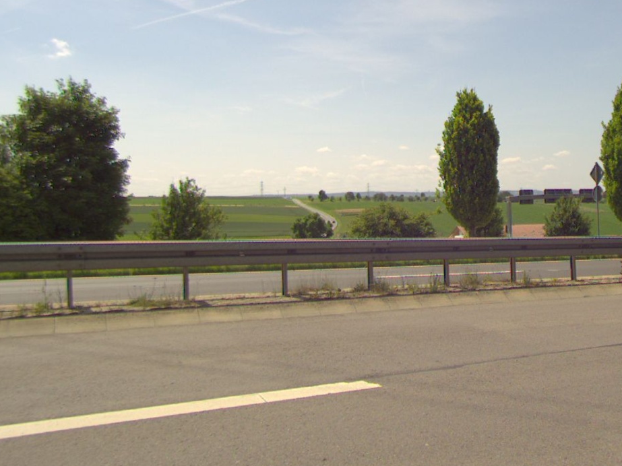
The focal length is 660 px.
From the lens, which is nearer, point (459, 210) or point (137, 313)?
point (137, 313)

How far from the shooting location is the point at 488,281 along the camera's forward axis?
1048cm

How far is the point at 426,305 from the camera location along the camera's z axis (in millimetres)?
9167

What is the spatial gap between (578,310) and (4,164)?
33.2m

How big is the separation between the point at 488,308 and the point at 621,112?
28.6 meters

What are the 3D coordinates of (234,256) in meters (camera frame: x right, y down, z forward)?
(-0.96, 0.30, 9.00)

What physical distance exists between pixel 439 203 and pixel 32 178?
2073 centimetres

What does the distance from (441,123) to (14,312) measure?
2458 centimetres

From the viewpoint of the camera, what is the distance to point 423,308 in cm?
890

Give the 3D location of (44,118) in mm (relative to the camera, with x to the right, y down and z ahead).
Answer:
(-14020, -5993, 38557)

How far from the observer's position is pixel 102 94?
40.5 meters

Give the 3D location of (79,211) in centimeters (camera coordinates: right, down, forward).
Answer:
(-1207, -116, 3828)

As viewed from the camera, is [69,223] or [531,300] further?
[69,223]

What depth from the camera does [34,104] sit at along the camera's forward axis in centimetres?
3915

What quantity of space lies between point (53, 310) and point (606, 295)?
7.59 metres

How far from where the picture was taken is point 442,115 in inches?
1174

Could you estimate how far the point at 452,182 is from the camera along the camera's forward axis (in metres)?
29.9

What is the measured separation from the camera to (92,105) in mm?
39326

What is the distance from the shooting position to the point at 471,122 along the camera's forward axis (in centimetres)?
2916

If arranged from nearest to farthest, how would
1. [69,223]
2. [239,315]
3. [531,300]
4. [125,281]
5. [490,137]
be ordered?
[239,315] → [531,300] → [125,281] → [490,137] → [69,223]

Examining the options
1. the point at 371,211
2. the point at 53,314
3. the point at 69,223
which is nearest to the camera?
the point at 53,314

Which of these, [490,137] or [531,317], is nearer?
[531,317]

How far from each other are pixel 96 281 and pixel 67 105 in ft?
92.8
